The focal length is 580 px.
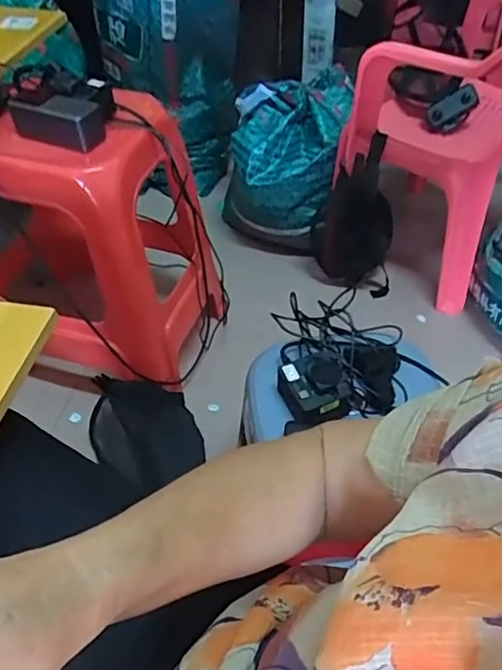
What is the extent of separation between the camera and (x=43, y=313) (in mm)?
580

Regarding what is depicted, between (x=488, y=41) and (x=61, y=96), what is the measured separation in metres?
0.921

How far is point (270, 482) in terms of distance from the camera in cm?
31.0

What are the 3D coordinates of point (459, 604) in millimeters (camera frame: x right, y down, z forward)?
(79, 103, 203)

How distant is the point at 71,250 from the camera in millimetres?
1108

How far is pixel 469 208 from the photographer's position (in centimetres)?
118.2

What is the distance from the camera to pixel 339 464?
0.335 metres

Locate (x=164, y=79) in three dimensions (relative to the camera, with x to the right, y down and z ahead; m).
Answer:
(-0.186, -0.535, 1.371)

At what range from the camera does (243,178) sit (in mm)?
1251

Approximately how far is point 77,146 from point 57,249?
30.1cm

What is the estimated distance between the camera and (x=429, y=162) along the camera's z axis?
1.133 m

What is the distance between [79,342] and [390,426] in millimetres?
791

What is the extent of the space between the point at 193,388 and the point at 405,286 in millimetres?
546

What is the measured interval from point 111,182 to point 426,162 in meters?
0.599

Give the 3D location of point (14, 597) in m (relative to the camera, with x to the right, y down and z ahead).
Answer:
(-0.080, 0.090, 0.185)

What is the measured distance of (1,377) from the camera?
531 millimetres

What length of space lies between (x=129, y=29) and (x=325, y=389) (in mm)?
971

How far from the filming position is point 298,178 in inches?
48.96
